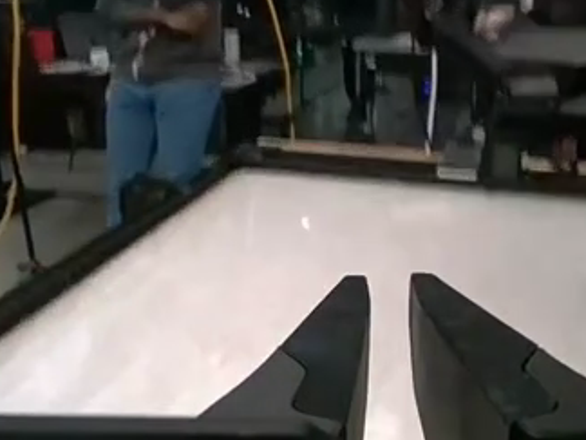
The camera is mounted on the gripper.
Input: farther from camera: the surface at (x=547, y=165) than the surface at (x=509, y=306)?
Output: yes
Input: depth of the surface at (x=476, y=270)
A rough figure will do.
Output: 53 cm
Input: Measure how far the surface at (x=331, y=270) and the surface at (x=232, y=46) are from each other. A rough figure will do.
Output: 192 cm
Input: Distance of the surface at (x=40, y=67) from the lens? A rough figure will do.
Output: 227 cm
